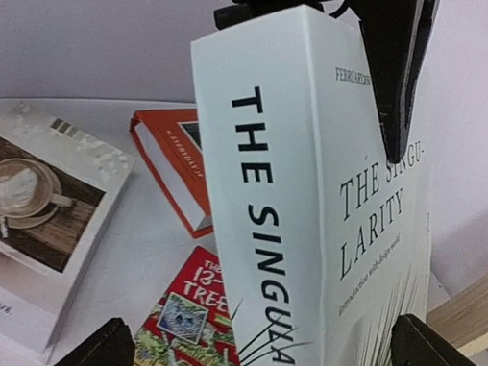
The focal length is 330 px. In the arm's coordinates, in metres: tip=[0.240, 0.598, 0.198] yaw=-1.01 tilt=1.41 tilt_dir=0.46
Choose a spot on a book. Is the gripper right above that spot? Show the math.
Book: pixel (289, 229)
Where the gripper would land: (262, 340)
Gap right in the picture ≈ -0.010 m (measured in the arm's xy plane; from this camera angle, the point appears right of the landing spot)
Gap up in the picture ≈ 0.016 m
Picture right, in the arm's axes = (cos(yaw), sin(yaw)) = (cos(-1.01), sin(-1.01)) = (0.532, -0.847)
Picture up, in the arm's axes = (-sin(yaw), cos(yaw)) = (0.847, 0.532)
Move = gap right × picture right + gap up × picture up = -0.010 × (0.532, -0.847) + 0.016 × (0.847, 0.532) = (0.008, 0.017) m
New position = tip + move = (0.240, 0.598) + (0.008, 0.017) = (0.248, 0.615) m
Distance to move = √(0.008² + 0.017²) = 0.019 m
Lined up (within 0.02 m)? 0.019 < 0.02, so yes
